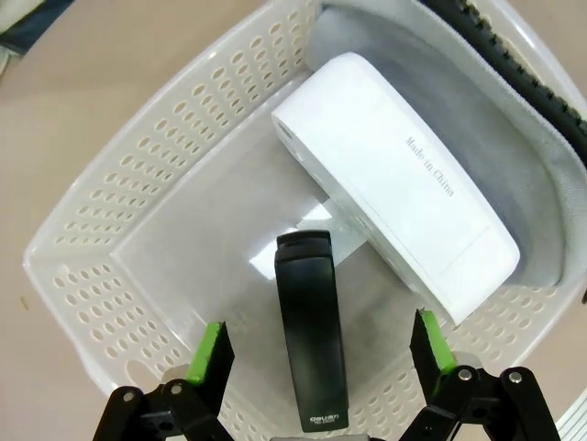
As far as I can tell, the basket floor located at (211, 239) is 21cm from the camera.
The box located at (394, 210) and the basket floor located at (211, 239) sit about 12cm from each other.
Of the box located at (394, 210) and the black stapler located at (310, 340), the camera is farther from the black stapler.
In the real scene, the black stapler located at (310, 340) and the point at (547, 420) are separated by 12cm, point to point.
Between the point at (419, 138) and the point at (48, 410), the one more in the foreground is the point at (419, 138).
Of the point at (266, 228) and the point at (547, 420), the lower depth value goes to the point at (547, 420).
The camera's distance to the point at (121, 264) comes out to 21cm.
